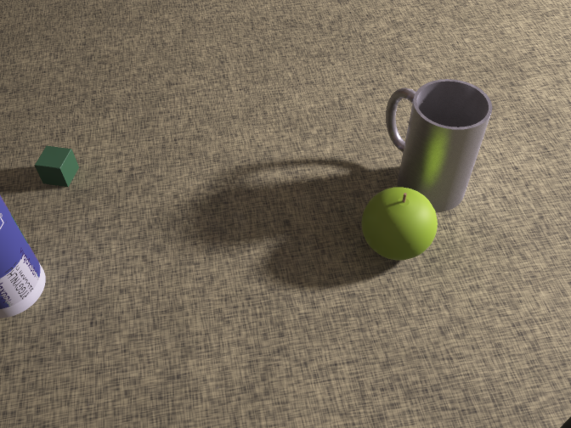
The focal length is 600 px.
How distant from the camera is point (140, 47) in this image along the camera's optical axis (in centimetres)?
78.6

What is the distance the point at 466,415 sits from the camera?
47.5 cm

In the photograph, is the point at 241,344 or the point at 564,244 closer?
the point at 241,344

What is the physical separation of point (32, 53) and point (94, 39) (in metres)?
0.08

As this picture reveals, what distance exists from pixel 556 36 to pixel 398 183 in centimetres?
34.1

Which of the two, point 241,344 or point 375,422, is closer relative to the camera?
point 375,422

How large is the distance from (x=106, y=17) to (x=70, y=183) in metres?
0.31

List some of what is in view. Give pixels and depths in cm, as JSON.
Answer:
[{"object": "block", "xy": [57, 166], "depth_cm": 61.0}, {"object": "mug", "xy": [438, 146], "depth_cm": 53.6}]

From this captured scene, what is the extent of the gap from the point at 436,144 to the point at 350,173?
0.12 m

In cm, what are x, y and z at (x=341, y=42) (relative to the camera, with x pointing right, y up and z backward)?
(7.1, 22.2, -78.3)

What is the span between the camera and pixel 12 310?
1.730 feet

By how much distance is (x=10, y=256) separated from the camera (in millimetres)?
491

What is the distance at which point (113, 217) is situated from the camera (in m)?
0.60

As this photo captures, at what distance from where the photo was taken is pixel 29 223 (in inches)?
23.64

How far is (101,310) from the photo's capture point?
536mm

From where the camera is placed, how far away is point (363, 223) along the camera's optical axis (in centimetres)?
55.0

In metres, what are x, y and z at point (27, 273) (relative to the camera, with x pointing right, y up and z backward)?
(-0.227, -0.053, -0.519)

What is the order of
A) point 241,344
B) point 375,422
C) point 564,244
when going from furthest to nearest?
point 564,244 > point 241,344 > point 375,422
